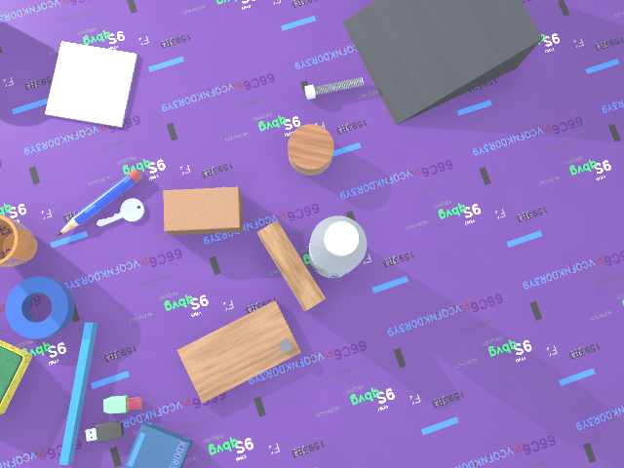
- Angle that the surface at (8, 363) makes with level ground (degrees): 0°
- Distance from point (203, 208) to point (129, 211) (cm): 9.3cm
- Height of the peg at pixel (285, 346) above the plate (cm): 0.6cm
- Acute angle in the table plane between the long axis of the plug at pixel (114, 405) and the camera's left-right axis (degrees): 3°
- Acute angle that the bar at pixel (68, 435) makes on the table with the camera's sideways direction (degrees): 82°
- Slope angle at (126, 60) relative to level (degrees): 0°
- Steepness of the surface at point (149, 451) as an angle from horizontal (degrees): 0°
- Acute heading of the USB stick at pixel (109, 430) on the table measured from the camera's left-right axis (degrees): 9°
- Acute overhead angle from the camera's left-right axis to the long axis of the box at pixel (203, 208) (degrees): 3°
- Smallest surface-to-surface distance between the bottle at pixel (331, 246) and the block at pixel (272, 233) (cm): 0.9cm
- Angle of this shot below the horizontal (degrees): 83°
